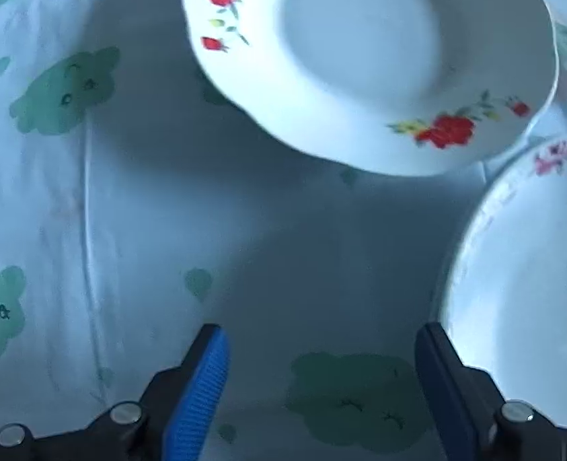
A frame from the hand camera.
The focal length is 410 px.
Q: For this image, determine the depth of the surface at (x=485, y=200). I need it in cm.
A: Approximately 13.0cm.
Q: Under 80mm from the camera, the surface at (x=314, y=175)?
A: No.
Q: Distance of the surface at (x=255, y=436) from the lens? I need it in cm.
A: Roughly 15.5cm.
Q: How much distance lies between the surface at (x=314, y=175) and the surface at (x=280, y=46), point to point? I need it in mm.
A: Best guess: 64mm.
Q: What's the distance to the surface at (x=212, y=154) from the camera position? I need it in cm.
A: I'd say 17.4cm.
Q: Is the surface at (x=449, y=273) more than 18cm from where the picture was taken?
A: No.
